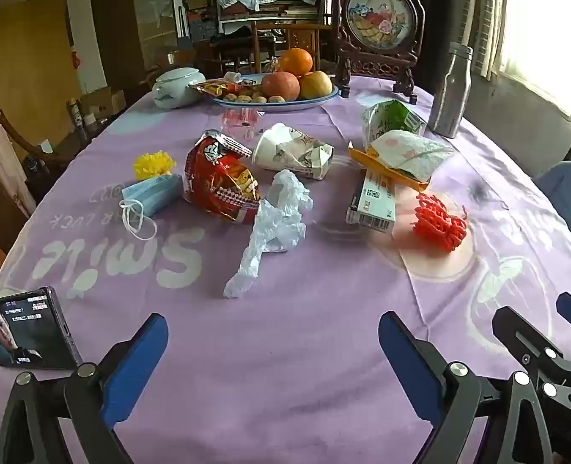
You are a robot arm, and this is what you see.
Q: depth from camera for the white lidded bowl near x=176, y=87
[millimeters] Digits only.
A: 495
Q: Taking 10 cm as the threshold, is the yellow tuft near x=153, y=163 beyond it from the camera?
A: Yes
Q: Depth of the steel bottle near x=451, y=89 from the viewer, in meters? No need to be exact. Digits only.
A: 0.38
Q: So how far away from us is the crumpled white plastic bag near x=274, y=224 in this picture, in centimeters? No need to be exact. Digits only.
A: 20
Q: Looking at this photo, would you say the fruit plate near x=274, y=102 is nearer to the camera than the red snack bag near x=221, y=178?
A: No
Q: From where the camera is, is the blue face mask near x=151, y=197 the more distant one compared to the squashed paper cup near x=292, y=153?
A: No
